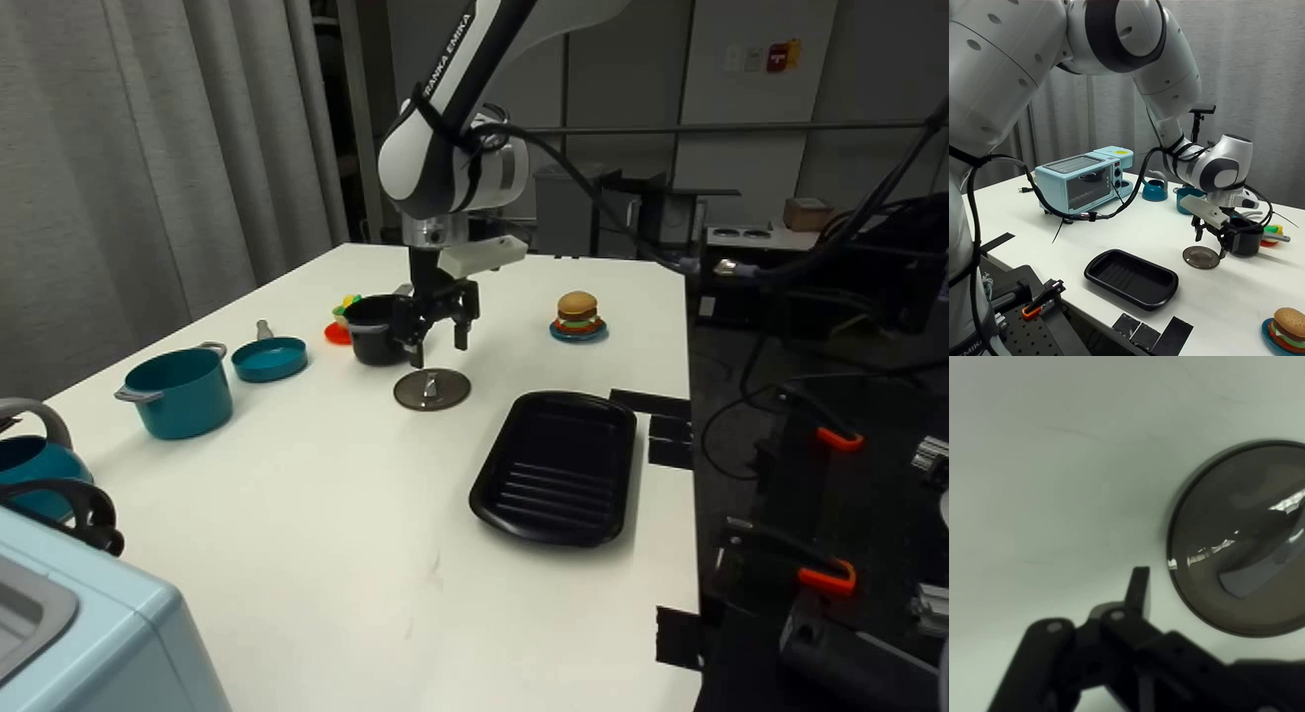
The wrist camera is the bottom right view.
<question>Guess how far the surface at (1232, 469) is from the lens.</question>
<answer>187 mm</answer>
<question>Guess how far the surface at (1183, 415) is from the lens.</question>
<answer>182 mm</answer>
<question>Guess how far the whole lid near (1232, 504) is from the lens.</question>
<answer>192 mm</answer>
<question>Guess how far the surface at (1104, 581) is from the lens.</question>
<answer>209 mm</answer>
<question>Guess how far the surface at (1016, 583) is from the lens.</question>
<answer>211 mm</answer>
